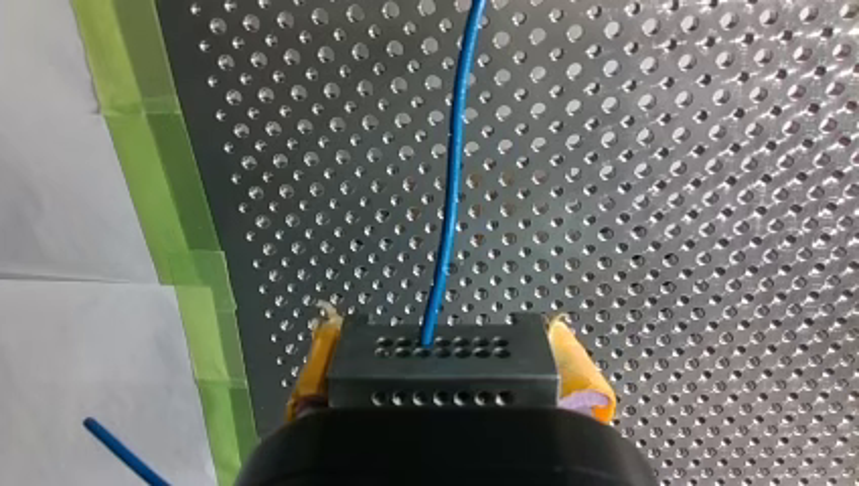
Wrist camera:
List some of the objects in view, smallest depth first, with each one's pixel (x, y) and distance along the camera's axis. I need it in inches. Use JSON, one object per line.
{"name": "green tape", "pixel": [128, 63], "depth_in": 14.3}
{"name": "perforated metal sheet", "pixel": [677, 179], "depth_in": 14.4}
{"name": "white paper sheet", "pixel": [65, 205], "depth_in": 16.1}
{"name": "white paper sheet", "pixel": [116, 355], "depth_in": 18.3}

